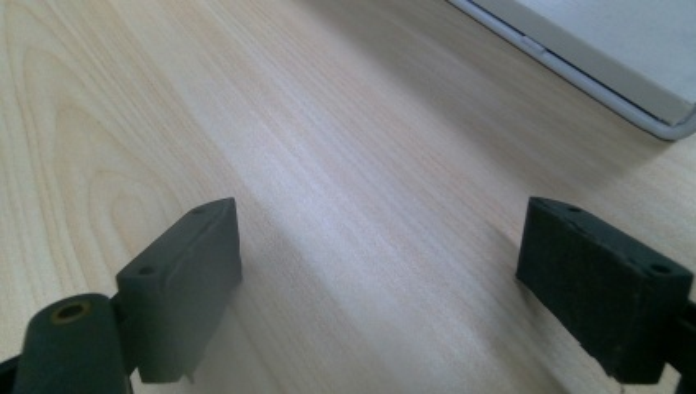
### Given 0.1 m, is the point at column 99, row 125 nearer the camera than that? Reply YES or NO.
NO.

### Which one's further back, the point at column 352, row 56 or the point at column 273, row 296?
point at column 352, row 56

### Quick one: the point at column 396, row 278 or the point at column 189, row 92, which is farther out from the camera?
point at column 189, row 92

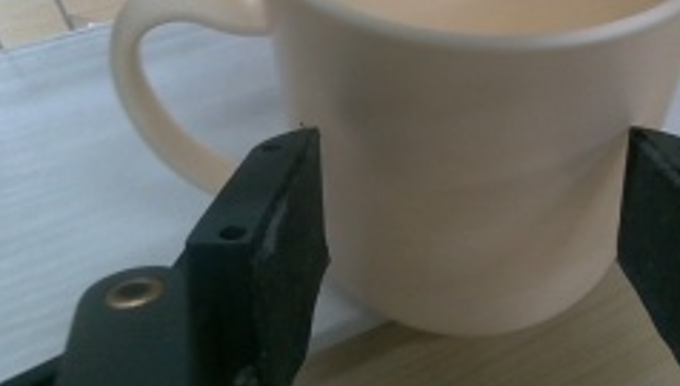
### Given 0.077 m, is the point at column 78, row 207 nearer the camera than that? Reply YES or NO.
NO.

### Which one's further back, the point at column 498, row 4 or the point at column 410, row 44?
point at column 498, row 4

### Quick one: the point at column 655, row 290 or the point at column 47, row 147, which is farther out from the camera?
point at column 47, row 147

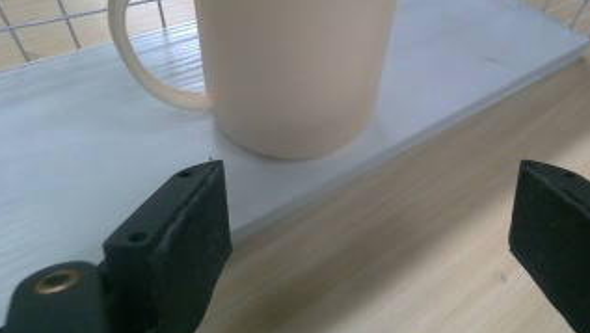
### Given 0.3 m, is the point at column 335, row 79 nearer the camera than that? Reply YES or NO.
YES.

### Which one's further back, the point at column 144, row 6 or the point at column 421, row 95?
point at column 144, row 6

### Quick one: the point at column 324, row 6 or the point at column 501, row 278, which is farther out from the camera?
point at column 501, row 278

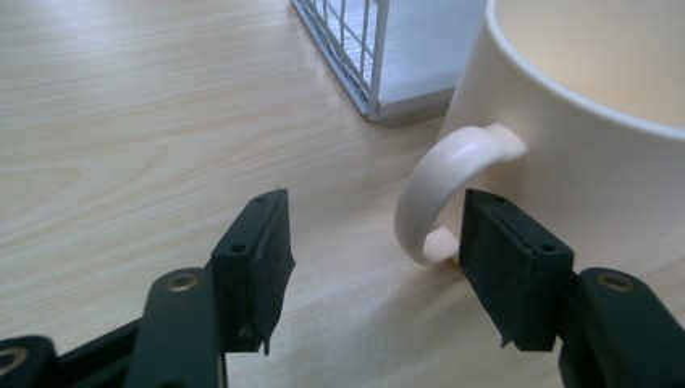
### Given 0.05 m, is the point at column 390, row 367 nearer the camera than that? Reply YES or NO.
NO.

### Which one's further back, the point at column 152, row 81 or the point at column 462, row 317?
point at column 152, row 81

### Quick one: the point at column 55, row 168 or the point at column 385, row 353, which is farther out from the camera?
point at column 55, row 168

